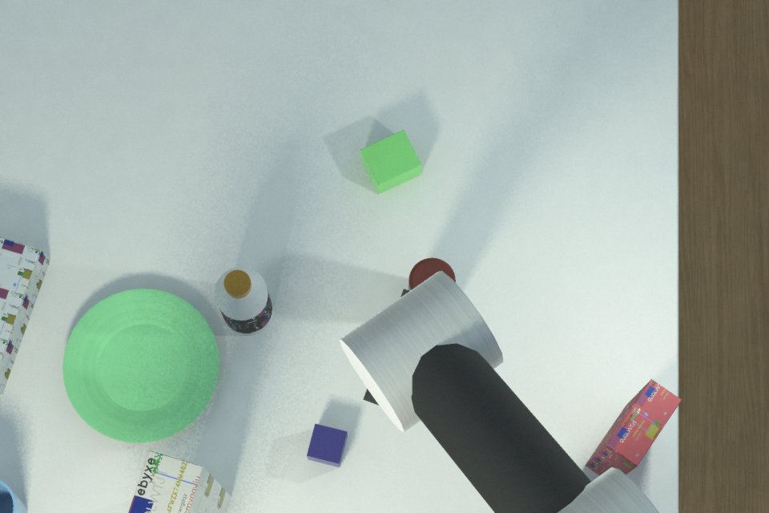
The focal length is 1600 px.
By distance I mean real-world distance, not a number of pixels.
The direct distance between the spot at pixel (545, 434) and the spot at pixel (682, 90) works out to 1.66 m.
In this image, the depth of the cube at (327, 445) is roughly 1.86 m.
As the crow flies, the plate at (141, 365) to the block at (391, 162) is 0.39 m.
In this image, the depth of the spot at pixel (480, 51) is roughly 2.02 m.
The camera sees the plate at (141, 365) at a depth of 1.92 m.
Relative to the camera, the block at (391, 162) sits at a depth of 1.94 m.
